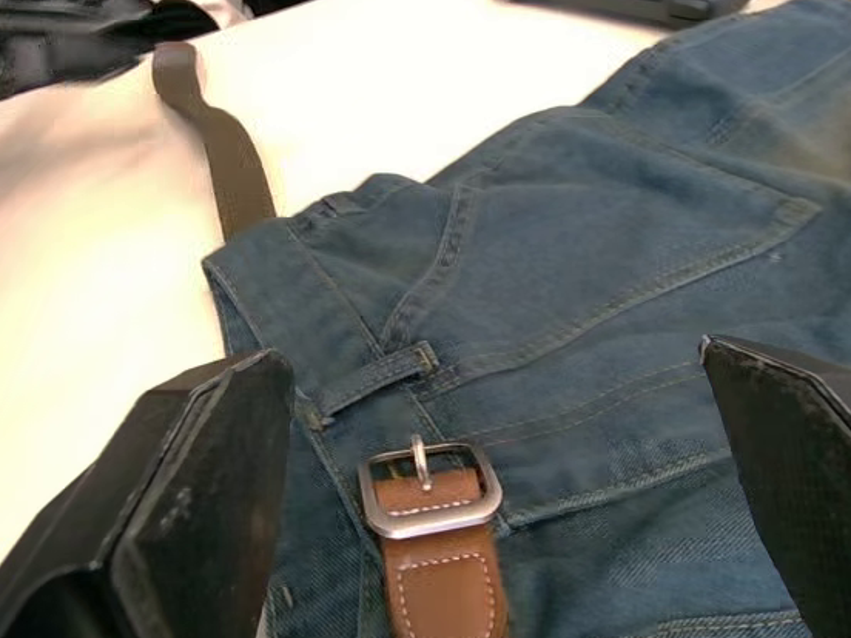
Question: How about the buckle, does it exceed 2 centimetres across?
Answer: Yep.

Question: Can you tell how far the buckle is from the camera? No need to be exact.
Answer: Roughly 16 centimetres.

